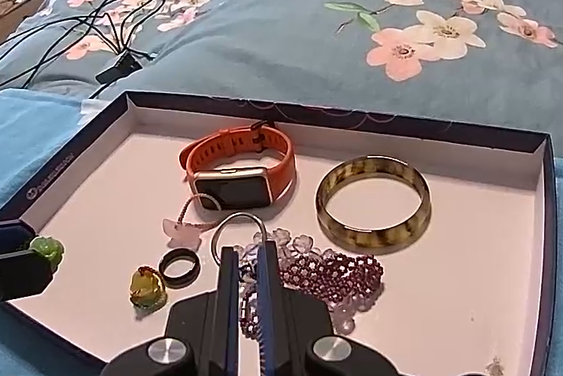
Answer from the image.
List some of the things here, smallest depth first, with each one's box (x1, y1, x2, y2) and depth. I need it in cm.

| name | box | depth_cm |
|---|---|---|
| tortoiseshell bangle | [315, 156, 432, 251] | 22.1 |
| orange smartwatch | [180, 124, 296, 212] | 25.9 |
| pink flower charm | [366, 28, 441, 82] | 46.9 |
| pink flower charm | [497, 11, 558, 49] | 50.7 |

